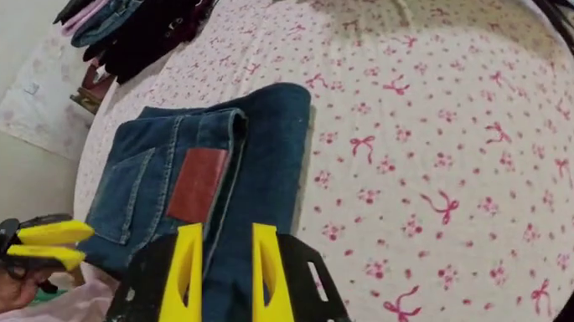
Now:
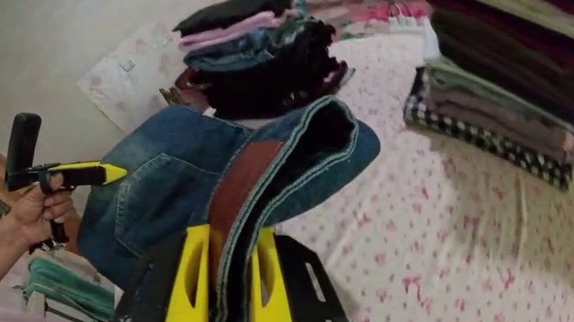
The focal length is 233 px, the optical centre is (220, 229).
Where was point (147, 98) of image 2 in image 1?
[62, 111]
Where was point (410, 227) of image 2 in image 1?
[296, 51]
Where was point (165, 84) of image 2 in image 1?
[73, 89]
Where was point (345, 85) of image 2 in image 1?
[217, 3]
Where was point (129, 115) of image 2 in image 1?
[52, 134]
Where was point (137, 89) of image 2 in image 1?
[50, 106]
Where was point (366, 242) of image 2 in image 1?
[262, 79]
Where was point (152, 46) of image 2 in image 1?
[48, 62]
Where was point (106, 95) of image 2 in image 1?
[23, 125]
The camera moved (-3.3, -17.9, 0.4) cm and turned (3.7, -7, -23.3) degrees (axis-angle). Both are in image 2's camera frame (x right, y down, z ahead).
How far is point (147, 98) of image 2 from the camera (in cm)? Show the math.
Same point in image 1: (62, 111)
Lens distortion: too large to triangulate
Depth ~ 172.5 cm
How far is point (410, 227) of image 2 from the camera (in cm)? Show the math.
Same point in image 1: (296, 51)
Lens distortion: too large to triangulate
Depth ~ 27.9 cm
